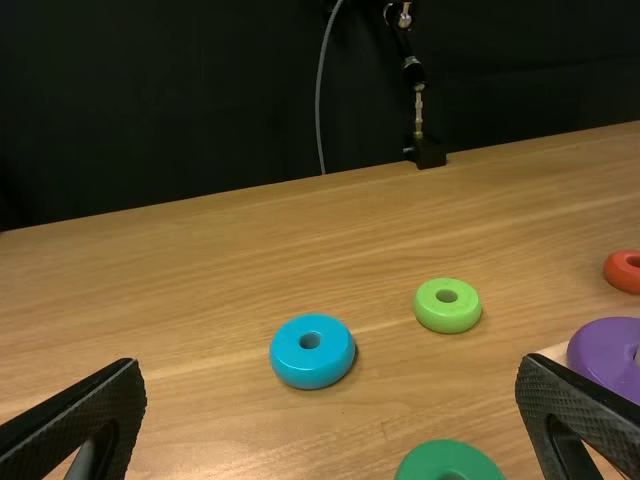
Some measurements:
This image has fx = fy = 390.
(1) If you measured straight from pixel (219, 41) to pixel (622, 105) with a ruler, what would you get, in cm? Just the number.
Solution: 76.2
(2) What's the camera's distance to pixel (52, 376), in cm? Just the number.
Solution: 30.8
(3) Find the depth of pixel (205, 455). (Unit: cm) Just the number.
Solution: 23.7
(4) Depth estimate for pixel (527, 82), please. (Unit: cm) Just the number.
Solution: 71.2
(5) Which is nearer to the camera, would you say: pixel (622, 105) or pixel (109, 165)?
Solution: pixel (109, 165)
